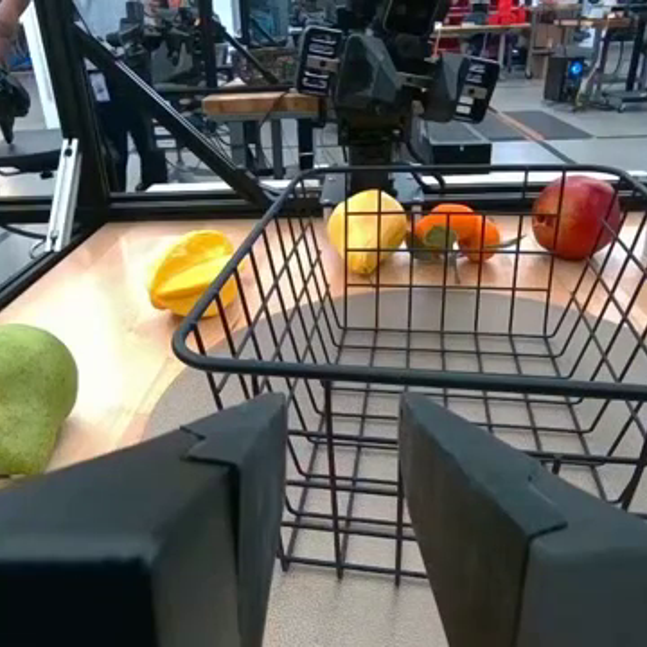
[request] Question for the scene: gripper goes 800 mm ahead in its facing direction — is the small yellow fruit at <369, 223> still beyond it? Answer yes or no.
[reply] no
[request] Please say distance from gripper finger tip until the green pear. I need it in millimeters.
[reply] 286
[request] How far should the end effector advance along its axis to be level with the basket at <608, 353> (millimeters)?
[reply] 300
[request] From the jaws, how far left or right is the small yellow fruit at <369, 223> (millimeters)?
[reply] right by 59
[request] How big is the sideways gap from the hand to the basket at <608, 353>, and which way (millimeters)?
[reply] right by 223
